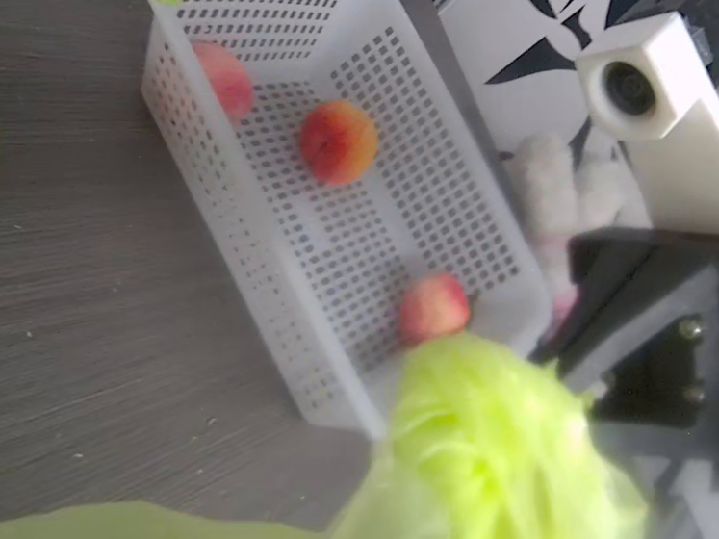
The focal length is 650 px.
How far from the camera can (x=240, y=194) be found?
402 mm

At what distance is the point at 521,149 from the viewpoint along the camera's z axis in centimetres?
71.4

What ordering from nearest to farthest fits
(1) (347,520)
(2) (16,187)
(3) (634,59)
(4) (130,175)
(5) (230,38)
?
(1) (347,520) → (3) (634,59) → (2) (16,187) → (4) (130,175) → (5) (230,38)

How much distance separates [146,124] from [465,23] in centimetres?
57.3

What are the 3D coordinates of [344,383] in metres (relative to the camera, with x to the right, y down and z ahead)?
(-0.007, 0.062, 0.387)

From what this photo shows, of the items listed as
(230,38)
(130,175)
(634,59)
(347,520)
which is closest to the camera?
(347,520)

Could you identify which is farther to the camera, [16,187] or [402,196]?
[402,196]

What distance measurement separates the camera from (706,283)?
0.19 meters

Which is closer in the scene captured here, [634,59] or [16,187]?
[634,59]

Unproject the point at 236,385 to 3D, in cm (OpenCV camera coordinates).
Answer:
(-8.1, 7.3, 46.0)

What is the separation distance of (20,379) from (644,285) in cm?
33.5

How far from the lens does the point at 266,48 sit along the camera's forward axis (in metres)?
0.57

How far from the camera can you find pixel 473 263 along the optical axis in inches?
23.54

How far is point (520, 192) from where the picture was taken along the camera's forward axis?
2.344 ft

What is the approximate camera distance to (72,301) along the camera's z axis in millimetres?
414

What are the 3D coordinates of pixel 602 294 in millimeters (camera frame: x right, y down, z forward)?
(80, 7, 203)

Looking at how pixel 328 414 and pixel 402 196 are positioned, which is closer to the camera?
pixel 328 414

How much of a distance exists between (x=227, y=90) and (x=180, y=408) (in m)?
0.21

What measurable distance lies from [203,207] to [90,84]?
0.368 feet

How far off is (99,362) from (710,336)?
0.34 m

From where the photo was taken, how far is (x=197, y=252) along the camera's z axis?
48.1 cm

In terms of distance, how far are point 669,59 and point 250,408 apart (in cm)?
35.7

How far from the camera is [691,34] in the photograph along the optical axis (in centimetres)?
18.3
